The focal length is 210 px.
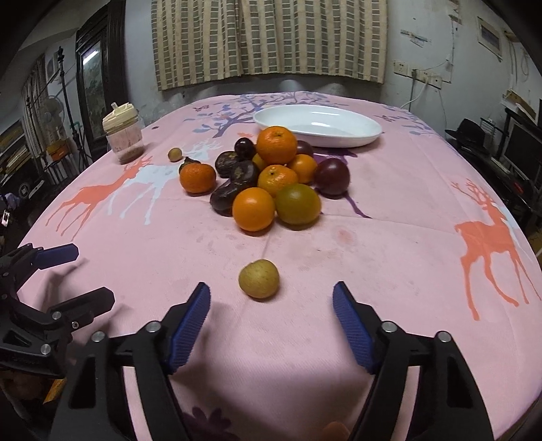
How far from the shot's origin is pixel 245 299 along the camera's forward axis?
0.450 feet

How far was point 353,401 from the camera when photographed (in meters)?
0.081

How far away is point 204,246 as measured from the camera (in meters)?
0.174

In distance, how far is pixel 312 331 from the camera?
11.8cm

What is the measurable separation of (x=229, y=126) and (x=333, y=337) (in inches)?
17.91

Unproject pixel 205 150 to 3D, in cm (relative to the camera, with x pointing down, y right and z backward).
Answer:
(-14.0, -11.8, -33.1)

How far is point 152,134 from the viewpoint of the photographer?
0.456 m

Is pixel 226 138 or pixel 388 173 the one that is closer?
pixel 388 173

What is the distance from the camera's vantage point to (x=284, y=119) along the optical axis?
42.4cm

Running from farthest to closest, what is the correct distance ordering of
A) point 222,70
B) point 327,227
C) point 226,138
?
point 222,70
point 226,138
point 327,227

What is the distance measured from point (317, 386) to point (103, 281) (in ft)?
0.643

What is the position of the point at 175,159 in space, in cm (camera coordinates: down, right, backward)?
(-12.2, -16.5, -31.5)

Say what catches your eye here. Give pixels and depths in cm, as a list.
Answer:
- empty white oval plate (318, 125): 40.5 cm
- small yellow-brown fruit (258, 277): 12.7 cm

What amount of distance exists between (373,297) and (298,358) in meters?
0.068

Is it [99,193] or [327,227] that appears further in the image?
[99,193]

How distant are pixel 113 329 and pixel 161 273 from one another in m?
0.065

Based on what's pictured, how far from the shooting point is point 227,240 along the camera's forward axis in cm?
17.7

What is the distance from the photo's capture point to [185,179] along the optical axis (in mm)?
219
